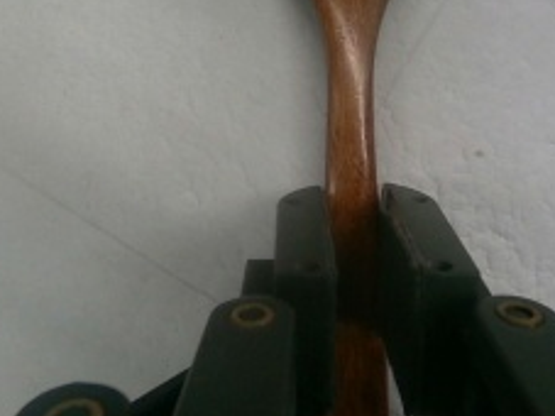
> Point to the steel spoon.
not found
> Please tell me whether the wooden spoon or pixel (11, 238) is farther from the camera.
pixel (11, 238)
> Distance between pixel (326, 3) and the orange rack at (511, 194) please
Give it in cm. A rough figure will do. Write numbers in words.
no orange rack in this image
